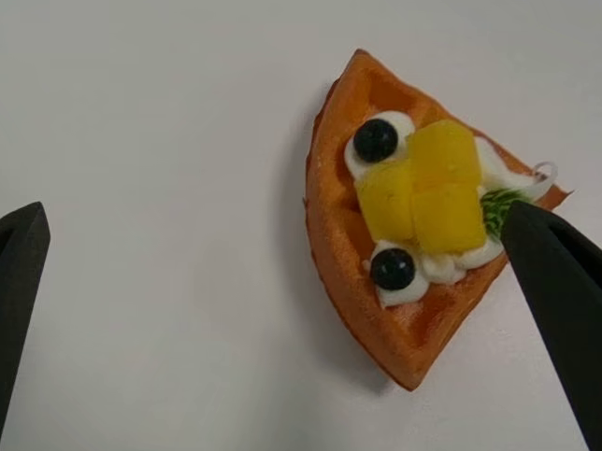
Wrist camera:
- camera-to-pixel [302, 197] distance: 9 inches.
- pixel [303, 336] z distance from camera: 8 inches.
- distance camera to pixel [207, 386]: 8 inches.
